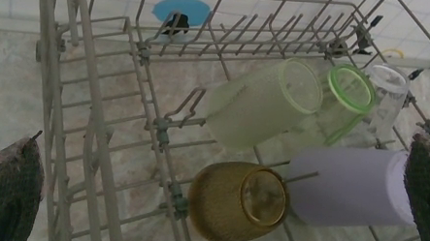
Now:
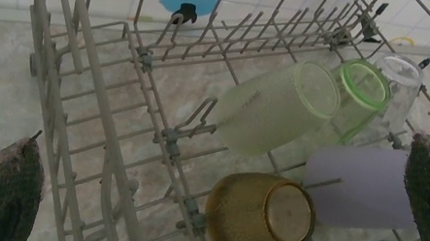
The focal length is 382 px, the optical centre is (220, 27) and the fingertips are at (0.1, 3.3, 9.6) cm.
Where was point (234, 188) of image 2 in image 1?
[215, 173]
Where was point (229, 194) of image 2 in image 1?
[210, 178]
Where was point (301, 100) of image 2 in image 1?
[284, 94]
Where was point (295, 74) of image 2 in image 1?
[280, 69]
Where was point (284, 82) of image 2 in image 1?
[269, 77]
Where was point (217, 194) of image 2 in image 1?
[200, 179]
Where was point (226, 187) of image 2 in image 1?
[208, 173]
